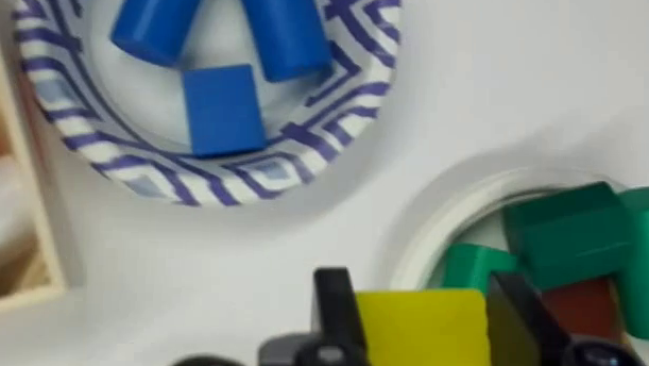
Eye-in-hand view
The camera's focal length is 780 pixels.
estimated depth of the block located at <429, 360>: 6.7 inches
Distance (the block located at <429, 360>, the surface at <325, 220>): 7.1 inches
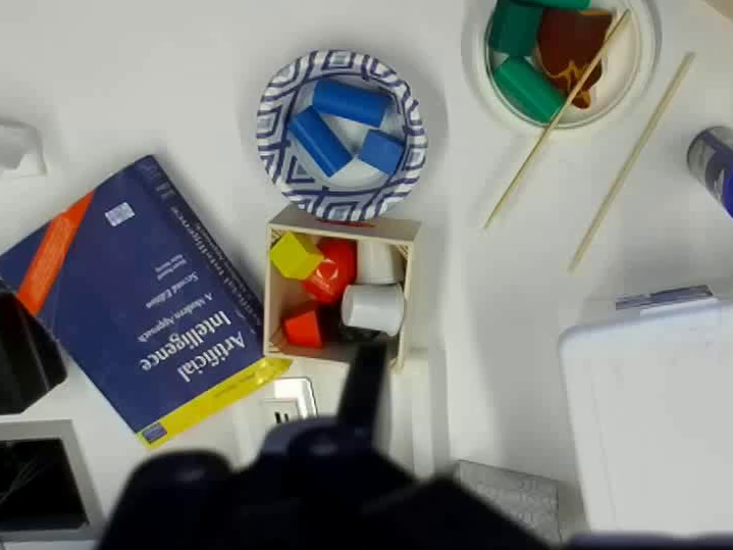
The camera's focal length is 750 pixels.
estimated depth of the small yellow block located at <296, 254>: 26.7 inches
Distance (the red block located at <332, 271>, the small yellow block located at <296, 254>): 1.6 inches
